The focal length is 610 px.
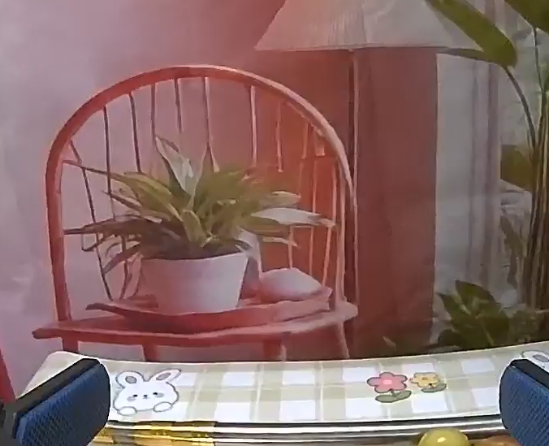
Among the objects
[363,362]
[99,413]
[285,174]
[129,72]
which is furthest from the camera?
[285,174]

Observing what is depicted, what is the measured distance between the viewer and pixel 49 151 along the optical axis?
2.464 ft

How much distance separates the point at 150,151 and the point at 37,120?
0.510ft

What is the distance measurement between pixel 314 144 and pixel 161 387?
0.353m

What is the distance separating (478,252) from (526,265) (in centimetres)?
8.2

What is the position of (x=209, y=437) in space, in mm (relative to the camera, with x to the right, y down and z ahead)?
(-61, 195, 530)

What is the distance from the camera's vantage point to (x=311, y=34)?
2.355 ft

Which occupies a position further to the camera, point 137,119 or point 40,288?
point 40,288

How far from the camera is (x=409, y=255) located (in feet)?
2.730

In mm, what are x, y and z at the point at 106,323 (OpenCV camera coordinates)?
(-242, 144, 845)

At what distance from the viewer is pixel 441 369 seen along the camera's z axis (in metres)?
0.639

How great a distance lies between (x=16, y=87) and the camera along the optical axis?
0.719 meters

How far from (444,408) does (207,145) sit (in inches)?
16.72

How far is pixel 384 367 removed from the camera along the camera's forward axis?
25.71 inches

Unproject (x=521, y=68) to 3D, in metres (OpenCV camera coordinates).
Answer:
(0.326, -0.205, 0.740)

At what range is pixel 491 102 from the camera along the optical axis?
756 mm

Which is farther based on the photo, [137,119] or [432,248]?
[432,248]

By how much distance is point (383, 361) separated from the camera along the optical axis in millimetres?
669

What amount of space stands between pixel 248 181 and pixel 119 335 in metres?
0.296

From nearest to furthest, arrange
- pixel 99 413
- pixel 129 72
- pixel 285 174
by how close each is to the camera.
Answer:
pixel 99 413
pixel 129 72
pixel 285 174

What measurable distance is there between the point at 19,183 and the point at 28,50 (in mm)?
176

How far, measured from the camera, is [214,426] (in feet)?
1.754
